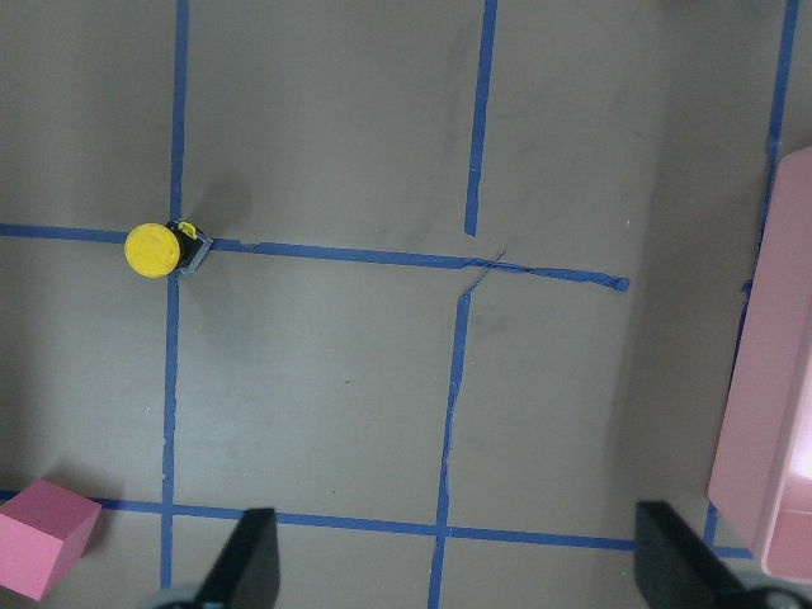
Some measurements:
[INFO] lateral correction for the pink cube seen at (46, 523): Left.
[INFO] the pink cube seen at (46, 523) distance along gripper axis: 29.2 cm.
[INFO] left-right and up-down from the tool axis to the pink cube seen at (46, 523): Left 30.5 cm and down 14.8 cm.
